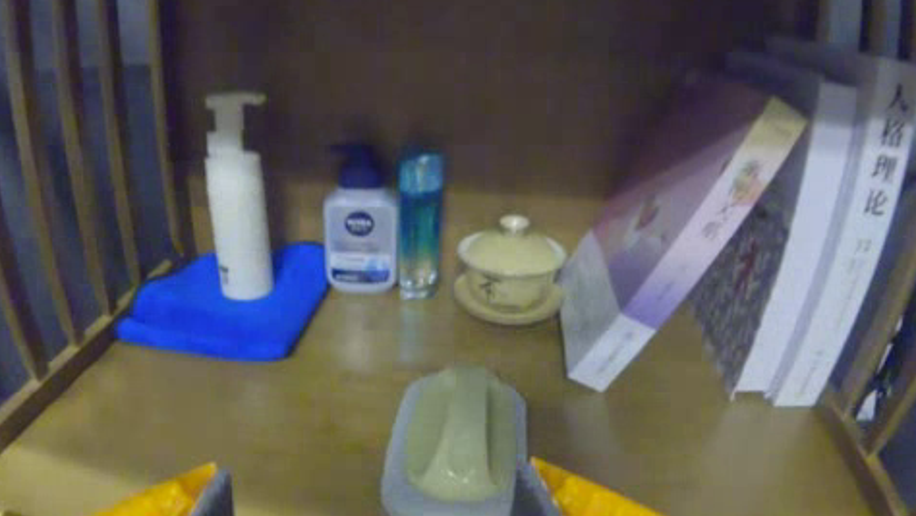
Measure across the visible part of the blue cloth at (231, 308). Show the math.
True span ~ 16.2 cm
Edges: (120, 323), (322, 297)
Span in the image = sqrt((322 - 120)**2 + (323 - 297)**2) = 204 px
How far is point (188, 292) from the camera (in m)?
0.473
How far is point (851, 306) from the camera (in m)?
0.309
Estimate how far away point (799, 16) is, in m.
0.384
